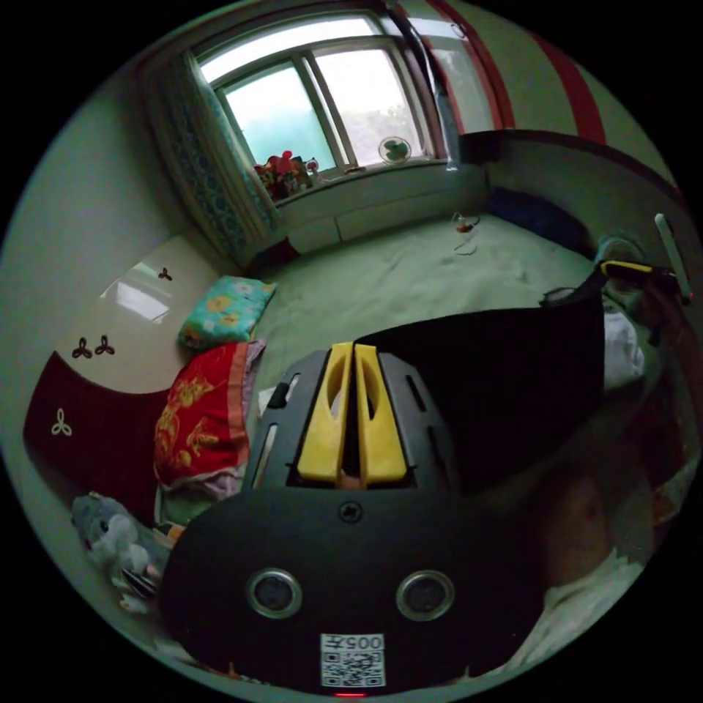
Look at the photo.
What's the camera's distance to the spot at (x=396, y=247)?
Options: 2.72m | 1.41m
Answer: 1.41m
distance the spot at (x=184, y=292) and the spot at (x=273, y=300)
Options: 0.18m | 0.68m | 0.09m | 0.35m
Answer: 0.68m
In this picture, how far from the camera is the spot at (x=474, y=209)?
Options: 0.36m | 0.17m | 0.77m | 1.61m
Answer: 1.61m
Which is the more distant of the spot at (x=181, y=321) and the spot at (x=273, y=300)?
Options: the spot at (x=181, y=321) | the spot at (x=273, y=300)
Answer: the spot at (x=273, y=300)
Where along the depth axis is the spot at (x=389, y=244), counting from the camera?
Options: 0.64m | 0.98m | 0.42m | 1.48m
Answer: 1.48m
